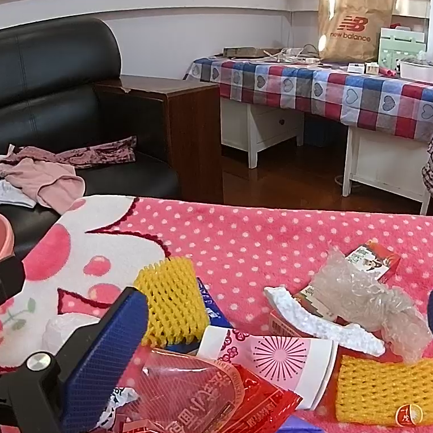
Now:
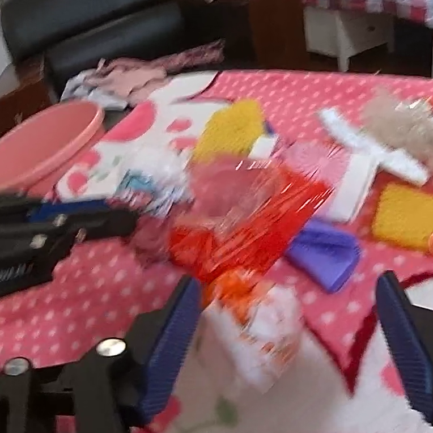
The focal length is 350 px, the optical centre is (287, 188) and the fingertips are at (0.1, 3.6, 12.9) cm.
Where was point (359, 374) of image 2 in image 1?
out of view
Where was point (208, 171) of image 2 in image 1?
[153, 367]
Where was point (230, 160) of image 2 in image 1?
[176, 358]
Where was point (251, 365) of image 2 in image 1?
out of view
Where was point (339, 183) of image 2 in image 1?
[299, 376]
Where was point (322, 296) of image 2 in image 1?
out of view
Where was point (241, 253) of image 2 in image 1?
out of view
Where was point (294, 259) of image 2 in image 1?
out of view
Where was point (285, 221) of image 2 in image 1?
out of view
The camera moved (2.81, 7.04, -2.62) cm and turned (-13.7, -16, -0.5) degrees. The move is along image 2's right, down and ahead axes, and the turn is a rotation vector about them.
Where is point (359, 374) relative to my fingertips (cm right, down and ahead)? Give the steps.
Match in image 1: out of view, so can't triangulate
Estimated depth ~ 16.3 cm
Right of the camera ~ 3.8 cm
Down from the camera ~ 9.9 cm
From the fingertips = (right, down, depth) - fingertips = (3.8, 9.9, 16.3) - (0.1, 3.6, 12.9) = (3.7, 6.3, 3.4) cm
If I closed now, would that point be between the fingertips? no
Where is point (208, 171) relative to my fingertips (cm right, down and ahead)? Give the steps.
Match in image 1: (153, 367)
Lens distortion: too large to triangulate
Estimated depth ~ 23.6 cm
Right of the camera ~ -5.5 cm
Down from the camera ~ -1.2 cm
From the fingertips = (right, down, depth) - fingertips = (-5.5, -1.2, 23.6) - (0.1, 3.6, 12.9) = (-5.6, -4.8, 10.7) cm
If I closed now, would that point be between the fingertips? no
